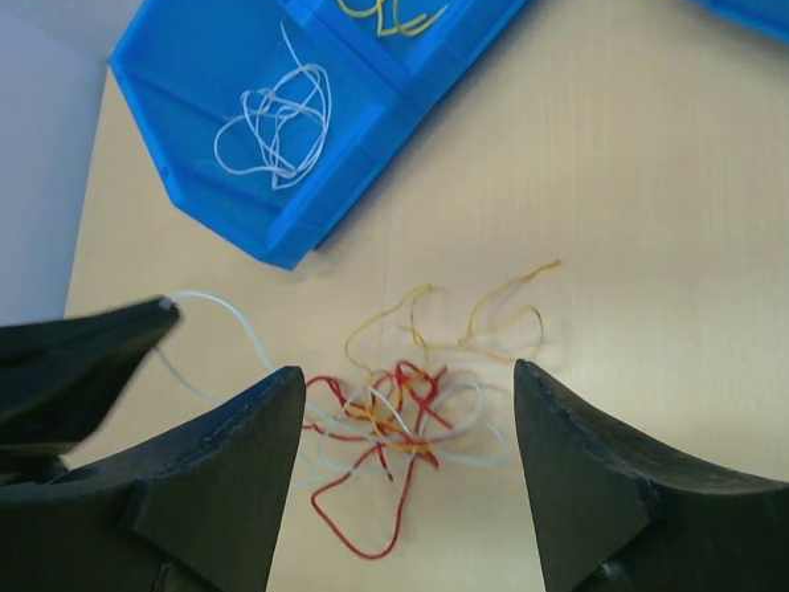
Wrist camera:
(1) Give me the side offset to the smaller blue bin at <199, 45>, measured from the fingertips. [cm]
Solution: Roughly 19.2 cm to the left.
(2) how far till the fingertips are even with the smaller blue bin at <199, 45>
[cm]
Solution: 38.7 cm more.
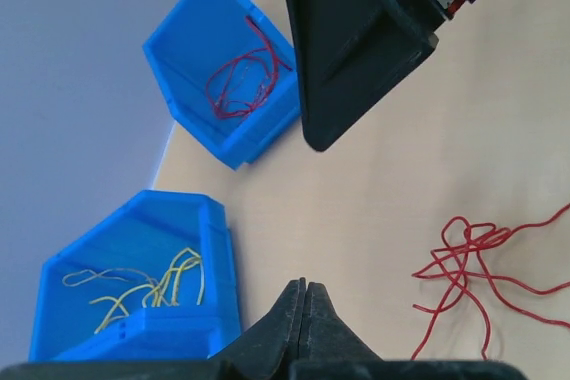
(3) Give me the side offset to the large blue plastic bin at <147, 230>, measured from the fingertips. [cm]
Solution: Roughly 20.3 cm to the left.
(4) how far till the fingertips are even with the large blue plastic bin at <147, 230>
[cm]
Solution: 22.6 cm more.
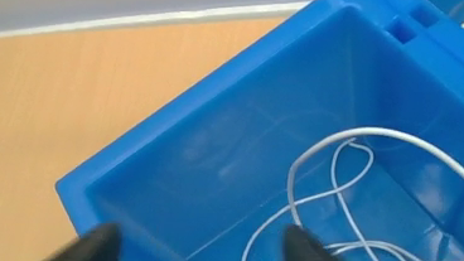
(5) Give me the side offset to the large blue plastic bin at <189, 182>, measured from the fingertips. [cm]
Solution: Roughly 0.8 cm to the left.
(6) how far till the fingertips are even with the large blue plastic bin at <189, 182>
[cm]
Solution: 6.4 cm more.
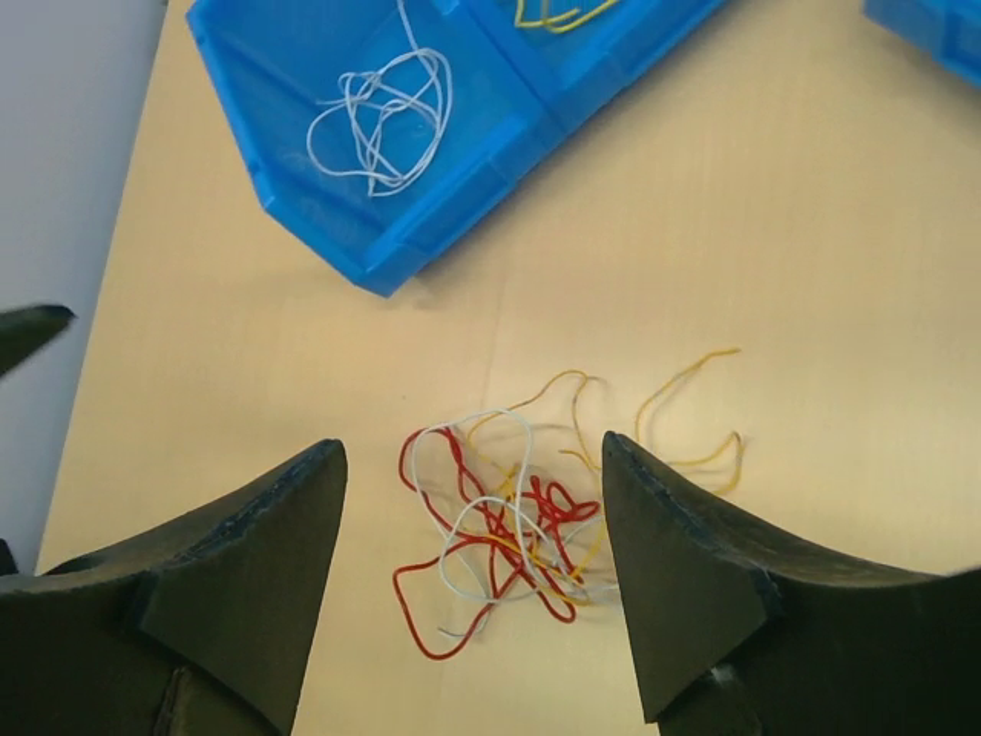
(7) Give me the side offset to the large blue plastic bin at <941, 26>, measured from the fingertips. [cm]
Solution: Roughly 18.7 cm to the right.
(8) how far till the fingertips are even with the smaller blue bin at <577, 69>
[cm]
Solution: 24.1 cm more.
